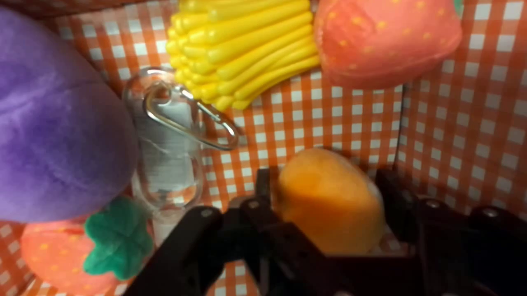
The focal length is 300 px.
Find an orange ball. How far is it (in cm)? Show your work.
Location: (329, 205)
Opposite edges: (285, 164), (379, 241)
Size in the image = √((379 − 285)² + (241 − 164)²) = 122 px
Physical size ≈ 5.7 cm
Distance = focal length × physical size ÷ size in the image = 300 × 5.7 ÷ 122 = 14.0 cm
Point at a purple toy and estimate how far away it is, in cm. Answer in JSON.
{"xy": [62, 123], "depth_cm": 11.7}
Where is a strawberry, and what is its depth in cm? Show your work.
Location: (387, 41)
Opposite edges: (317, 44), (459, 44)
Size in the image = 459 − 317 = 142 px
Physical size ≈ 5.3 cm
Distance = focal length × physical size ÷ size in the image = 300 × 5.3 ÷ 142 = 11.2 cm
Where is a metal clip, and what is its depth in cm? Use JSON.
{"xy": [173, 127], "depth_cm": 15.3}
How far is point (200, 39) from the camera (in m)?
0.124
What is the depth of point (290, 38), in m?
0.128
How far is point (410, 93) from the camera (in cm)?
15.9
